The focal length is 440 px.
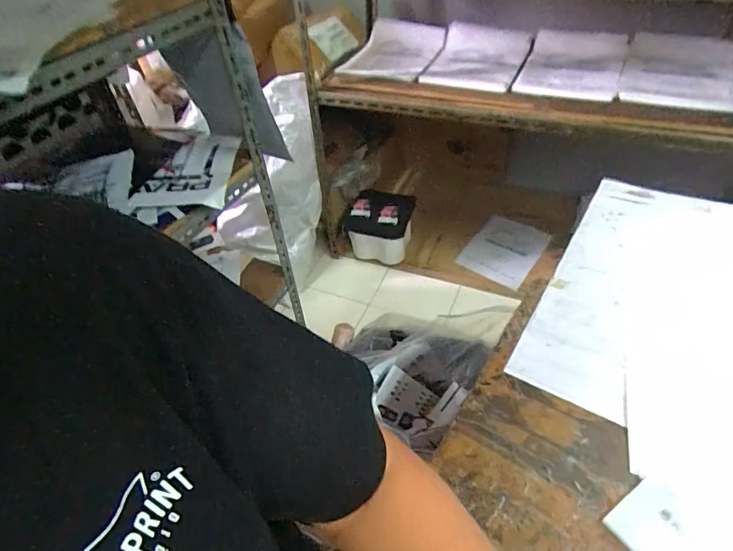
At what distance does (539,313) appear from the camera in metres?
0.593

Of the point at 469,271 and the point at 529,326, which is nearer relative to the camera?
the point at 529,326

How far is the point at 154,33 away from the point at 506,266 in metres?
1.474

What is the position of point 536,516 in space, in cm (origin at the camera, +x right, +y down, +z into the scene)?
(16.6, 23.4, 42.9)

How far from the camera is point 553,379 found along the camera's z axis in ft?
1.752

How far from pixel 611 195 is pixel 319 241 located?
4.280 ft

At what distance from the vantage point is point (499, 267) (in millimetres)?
1830

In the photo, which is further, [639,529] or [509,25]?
[509,25]

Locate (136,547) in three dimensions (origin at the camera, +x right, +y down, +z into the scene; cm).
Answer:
(-9.4, 11.1, 18.0)

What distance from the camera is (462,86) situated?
1439mm

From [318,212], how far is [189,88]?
770 mm

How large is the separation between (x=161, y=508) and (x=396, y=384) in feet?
2.072

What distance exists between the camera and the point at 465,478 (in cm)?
45.9

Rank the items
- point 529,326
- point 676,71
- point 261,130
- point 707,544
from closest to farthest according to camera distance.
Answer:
point 707,544 < point 529,326 < point 261,130 < point 676,71

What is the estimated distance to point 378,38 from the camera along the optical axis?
5.629 ft

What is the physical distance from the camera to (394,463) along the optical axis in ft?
1.053

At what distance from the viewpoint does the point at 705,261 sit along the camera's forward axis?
0.642 meters

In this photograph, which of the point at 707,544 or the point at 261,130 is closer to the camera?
the point at 707,544

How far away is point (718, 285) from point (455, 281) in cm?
118.4

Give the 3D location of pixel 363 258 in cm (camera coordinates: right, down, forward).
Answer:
(-1.5, -7.5, 190.1)

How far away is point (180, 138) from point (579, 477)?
1.061m

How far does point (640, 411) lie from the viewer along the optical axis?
493mm

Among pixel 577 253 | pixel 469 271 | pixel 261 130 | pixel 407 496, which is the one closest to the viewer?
pixel 407 496
